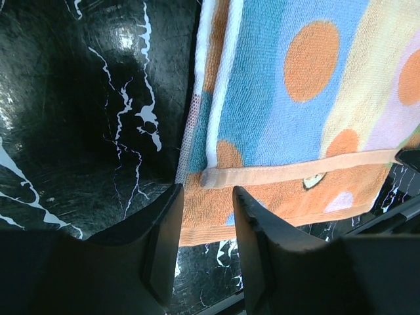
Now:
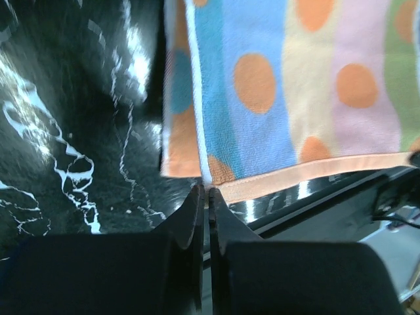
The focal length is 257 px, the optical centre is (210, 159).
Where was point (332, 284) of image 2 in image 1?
on the gripper
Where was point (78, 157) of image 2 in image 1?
[61, 226]
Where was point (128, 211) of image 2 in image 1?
hidden
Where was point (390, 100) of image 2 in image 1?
out of view
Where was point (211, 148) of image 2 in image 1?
moved
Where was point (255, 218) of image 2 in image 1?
hidden
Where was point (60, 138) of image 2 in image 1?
[36, 203]
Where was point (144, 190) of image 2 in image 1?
hidden
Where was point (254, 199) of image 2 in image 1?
hidden
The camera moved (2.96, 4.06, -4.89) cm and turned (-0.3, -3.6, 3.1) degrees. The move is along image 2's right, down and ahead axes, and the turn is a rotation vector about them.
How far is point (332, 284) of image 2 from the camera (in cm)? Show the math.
In image 1: it moves with the camera, so can't triangulate
Estimated depth ≈ 3.0 cm
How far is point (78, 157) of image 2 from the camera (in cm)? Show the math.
In image 1: (61, 226)
Lens distortion: small
Corrected for the turn = (61, 226) rotated by (0.3, 3.6, -3.1) degrees = (86, 230)
Disparity in y = 230 − 157 = 73 px
Pixels from centre = 230 − 159 = 71 px
Depth = (focal length × move down − pixels from centre × move ahead) / disparity = (257 × 4.06 − 71 × (-4.89)) / 73 = (1043.42 − (-347.19)) / 73 = 1390.61 / 73 = 19.0 cm
